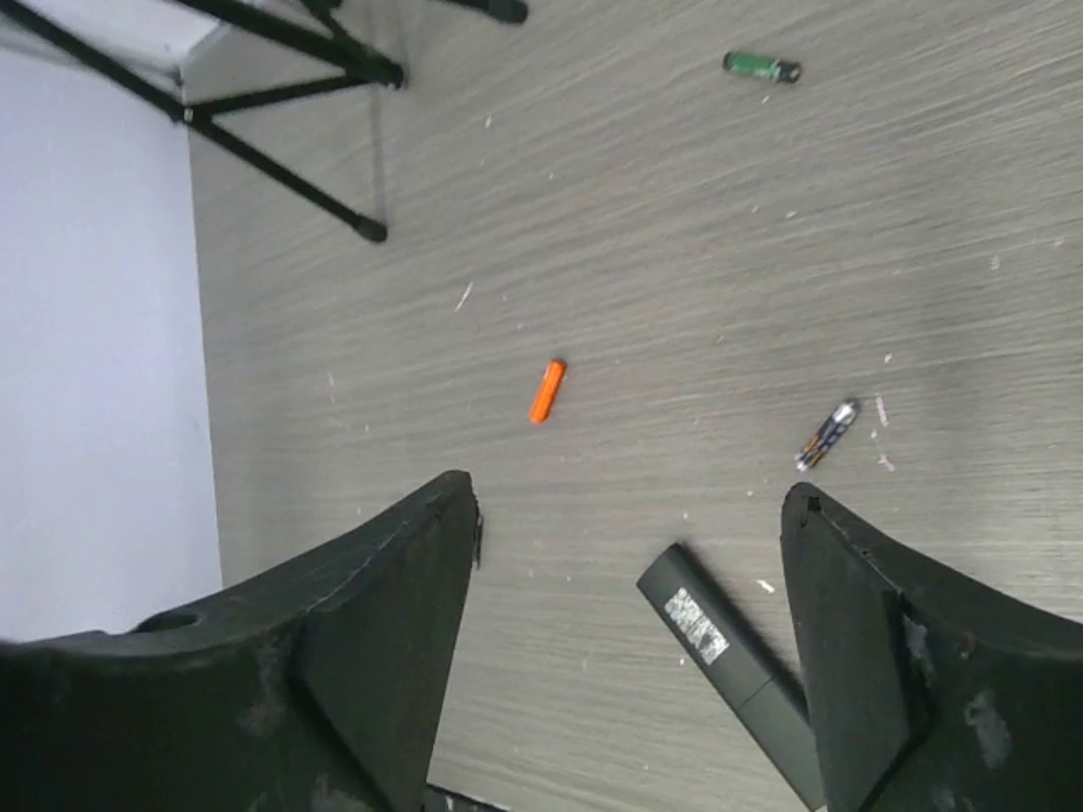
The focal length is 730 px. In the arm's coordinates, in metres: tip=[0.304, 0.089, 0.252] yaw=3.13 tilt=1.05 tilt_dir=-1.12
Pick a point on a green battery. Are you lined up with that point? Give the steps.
Green battery: at (753, 66)
Where the gripper would land, going straight down: (943, 449)
Error right in the picture: about -0.091 m
Error up in the picture: about 0.198 m
Picture right, in the arm's axes = (cos(yaw), sin(yaw)) = (cos(3.13), sin(3.13)) = (-1.000, 0.012)
Picture up, in the arm's axes = (-sin(yaw), cos(yaw)) = (-0.012, -1.000)
Move = error right * picture right + error up * picture up = -0.091 * (-1.000, 0.012) + 0.198 * (-0.012, -1.000) = (0.089, -0.199) m
Target = tip + move = (0.304, 0.089) + (0.089, -0.199) = (0.393, -0.110) m
Distance to move = sqrt(0.089^2 + (-0.199)^2) = 0.218 m
Lined up (within 0.02 m)? 0.218 >= 0.02, so no
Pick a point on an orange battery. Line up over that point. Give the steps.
Orange battery: at (549, 388)
Where the gripper would land, going straight down: (943, 449)
Error right in the picture: about -0.242 m
Error up in the picture: about 0.031 m
Picture right, in the arm's axes = (cos(yaw), sin(yaw)) = (cos(3.13), sin(3.13)) = (-1.000, 0.012)
Picture up, in the arm's axes = (-sin(yaw), cos(yaw)) = (-0.012, -1.000)
Move = error right * picture right + error up * picture up = -0.242 * (-1.000, 0.012) + 0.031 * (-0.012, -1.000) = (0.242, -0.034) m
Target = tip + move = (0.304, 0.089) + (0.242, -0.034) = (0.546, 0.055) m
Distance to move = sqrt(0.242^2 + (-0.034)^2) = 0.244 m
Already lined up (within 0.02 m)? 0.244 >= 0.02, so no
